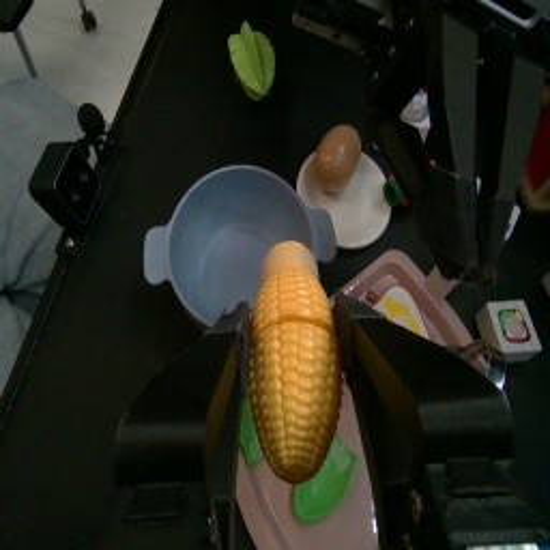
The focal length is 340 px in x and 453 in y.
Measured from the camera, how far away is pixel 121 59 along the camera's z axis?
1613 millimetres

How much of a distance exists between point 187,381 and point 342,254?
0.866ft

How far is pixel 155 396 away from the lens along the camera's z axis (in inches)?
3.18

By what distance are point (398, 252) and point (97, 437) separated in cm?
28.7

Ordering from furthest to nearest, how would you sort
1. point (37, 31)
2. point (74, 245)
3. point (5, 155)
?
point (37, 31) → point (5, 155) → point (74, 245)

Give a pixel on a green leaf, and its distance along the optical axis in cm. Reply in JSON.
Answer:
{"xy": [254, 61], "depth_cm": 39.5}

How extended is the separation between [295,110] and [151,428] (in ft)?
1.231

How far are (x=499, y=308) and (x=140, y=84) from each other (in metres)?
0.427

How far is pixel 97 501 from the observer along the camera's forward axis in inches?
9.86

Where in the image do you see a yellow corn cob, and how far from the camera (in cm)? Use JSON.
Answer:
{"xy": [291, 344], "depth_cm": 11.7}

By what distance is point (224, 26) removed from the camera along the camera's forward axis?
0.453 meters

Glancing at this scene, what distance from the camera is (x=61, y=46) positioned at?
1.626m

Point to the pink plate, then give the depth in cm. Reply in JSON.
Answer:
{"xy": [422, 284], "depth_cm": 30.8}

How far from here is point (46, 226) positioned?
505 mm

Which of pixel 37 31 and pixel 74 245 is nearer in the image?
pixel 74 245

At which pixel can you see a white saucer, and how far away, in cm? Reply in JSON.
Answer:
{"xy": [362, 211], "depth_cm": 34.5}

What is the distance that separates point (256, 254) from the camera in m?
0.322

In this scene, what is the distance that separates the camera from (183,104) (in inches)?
15.64

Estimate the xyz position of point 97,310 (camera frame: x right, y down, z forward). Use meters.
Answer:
(-0.160, 0.019, 0.303)

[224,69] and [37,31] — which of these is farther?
[37,31]

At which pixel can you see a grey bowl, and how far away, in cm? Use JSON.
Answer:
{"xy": [233, 237], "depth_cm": 32.5}

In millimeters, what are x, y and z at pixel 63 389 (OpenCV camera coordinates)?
(-176, 67, 278)
